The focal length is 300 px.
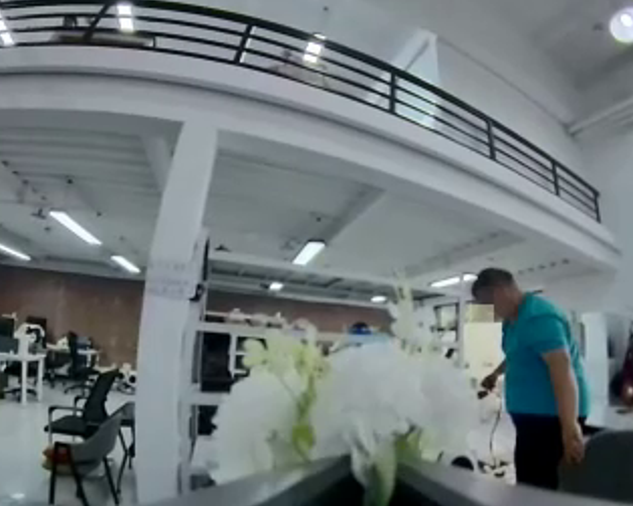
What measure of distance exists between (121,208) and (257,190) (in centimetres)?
194.6

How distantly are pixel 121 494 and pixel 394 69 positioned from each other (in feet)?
14.712

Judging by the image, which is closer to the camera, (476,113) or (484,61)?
(476,113)

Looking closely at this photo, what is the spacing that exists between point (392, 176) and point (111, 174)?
278.6 cm

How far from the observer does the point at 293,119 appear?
2095 millimetres

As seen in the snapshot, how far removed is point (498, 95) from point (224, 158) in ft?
11.919

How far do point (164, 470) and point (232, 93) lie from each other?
2.348 m

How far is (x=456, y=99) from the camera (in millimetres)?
2966

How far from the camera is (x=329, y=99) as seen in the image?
2135 mm

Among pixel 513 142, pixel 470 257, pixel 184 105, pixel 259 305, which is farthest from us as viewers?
pixel 259 305

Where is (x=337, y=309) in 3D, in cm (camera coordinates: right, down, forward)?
(48.6, 131.9, 706.0)

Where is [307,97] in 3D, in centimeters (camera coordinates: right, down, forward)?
(-8.0, -108.3, 208.2)

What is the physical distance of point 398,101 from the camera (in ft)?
8.842

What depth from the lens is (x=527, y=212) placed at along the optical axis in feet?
8.878

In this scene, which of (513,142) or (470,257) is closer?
(513,142)

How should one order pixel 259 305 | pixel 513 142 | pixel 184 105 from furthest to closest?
pixel 259 305, pixel 513 142, pixel 184 105

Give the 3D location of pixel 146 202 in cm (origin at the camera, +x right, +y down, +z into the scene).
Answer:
(-206.7, -65.7, 359.0)

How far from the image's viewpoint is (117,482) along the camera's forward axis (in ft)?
6.323

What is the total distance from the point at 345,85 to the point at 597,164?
4.528m

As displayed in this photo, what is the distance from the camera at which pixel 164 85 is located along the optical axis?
1.885 m

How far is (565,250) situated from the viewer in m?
3.084

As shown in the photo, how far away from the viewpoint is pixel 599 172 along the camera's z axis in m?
3.844
